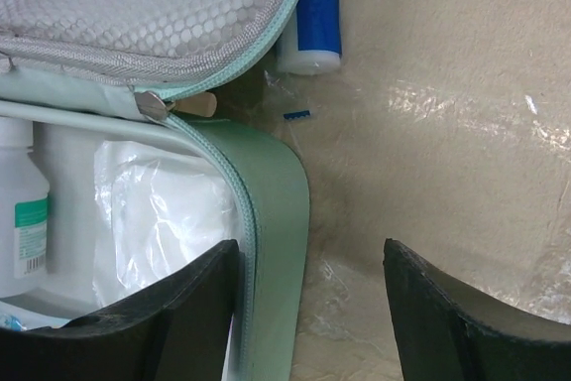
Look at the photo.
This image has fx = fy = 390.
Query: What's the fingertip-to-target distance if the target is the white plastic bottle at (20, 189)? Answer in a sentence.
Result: The Euclidean distance from the gripper fingertips to the white plastic bottle at (20, 189) is 17.4 cm.
